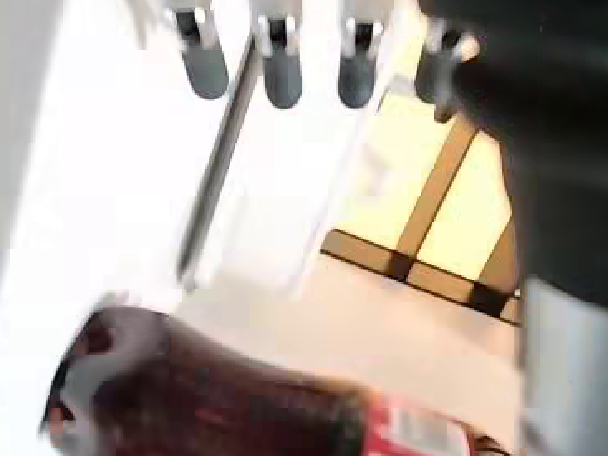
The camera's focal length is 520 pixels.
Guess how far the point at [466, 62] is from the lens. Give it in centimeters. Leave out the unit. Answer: 7.3
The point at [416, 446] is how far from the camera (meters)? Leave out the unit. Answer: 0.163
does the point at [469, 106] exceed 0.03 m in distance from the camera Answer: Yes
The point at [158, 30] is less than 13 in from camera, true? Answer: Yes
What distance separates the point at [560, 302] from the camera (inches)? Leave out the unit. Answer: 3.2
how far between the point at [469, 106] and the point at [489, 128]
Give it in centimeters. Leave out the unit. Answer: 0.5
